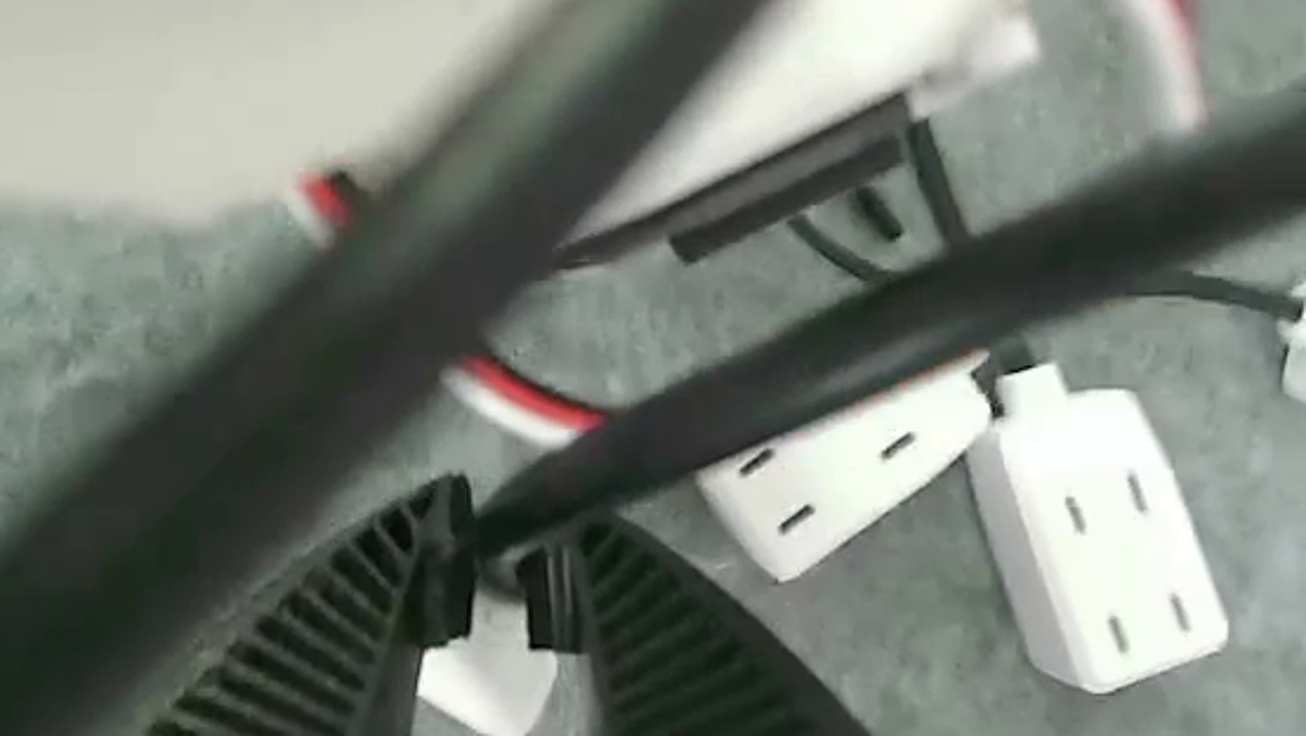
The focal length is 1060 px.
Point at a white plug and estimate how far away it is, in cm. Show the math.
Position in the image: (1099, 555)
Endpoints: (1033, 369), (1142, 679)
Size in pixels = √((1142 − 1033)² + (679 − 369)²) = 329 px
Physical size ≈ 5.7 cm
Depth = focal length × physical size ÷ size in pixels = 1060 × 5.7 ÷ 329 = 18.4 cm
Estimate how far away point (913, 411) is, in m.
0.18
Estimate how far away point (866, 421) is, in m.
0.18
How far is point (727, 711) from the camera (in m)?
0.09
